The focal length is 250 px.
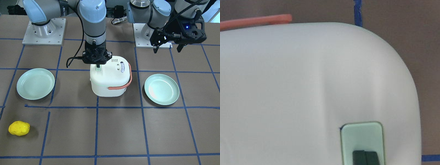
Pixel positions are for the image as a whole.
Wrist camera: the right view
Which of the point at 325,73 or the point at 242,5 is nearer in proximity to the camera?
the point at 325,73

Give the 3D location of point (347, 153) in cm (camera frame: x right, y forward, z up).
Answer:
(1.1, 15.6, -4.3)

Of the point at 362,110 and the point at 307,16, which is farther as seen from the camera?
the point at 307,16

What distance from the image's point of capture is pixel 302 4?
0.31m

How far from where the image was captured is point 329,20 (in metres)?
0.32

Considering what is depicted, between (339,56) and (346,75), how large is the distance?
0.01m

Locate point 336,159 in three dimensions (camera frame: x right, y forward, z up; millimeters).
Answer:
(4, 158, -48)

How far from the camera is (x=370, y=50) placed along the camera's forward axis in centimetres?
15.6

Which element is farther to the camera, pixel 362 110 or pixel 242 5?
pixel 242 5

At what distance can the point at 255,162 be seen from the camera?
167 mm

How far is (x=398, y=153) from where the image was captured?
6.20 inches

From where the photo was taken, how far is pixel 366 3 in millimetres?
306

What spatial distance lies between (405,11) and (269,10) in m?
0.17

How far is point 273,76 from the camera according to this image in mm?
159

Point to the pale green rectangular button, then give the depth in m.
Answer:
(360, 136), 0.153 m

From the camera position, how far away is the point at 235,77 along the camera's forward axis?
6.34 inches

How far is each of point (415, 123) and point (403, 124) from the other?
0.034 ft
